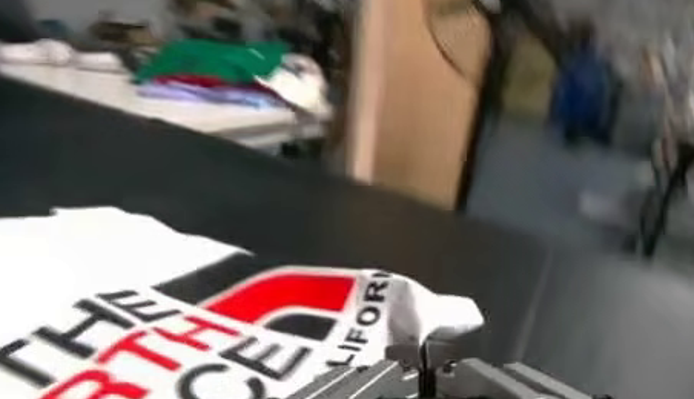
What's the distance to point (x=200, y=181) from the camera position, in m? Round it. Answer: 0.51 m.
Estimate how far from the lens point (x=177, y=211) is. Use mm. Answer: 443 mm.
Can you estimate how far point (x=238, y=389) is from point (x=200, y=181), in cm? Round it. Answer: 30 cm.
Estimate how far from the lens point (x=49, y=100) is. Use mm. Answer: 848 mm.
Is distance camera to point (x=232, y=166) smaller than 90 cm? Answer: Yes.
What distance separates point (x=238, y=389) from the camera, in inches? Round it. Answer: 10 in.
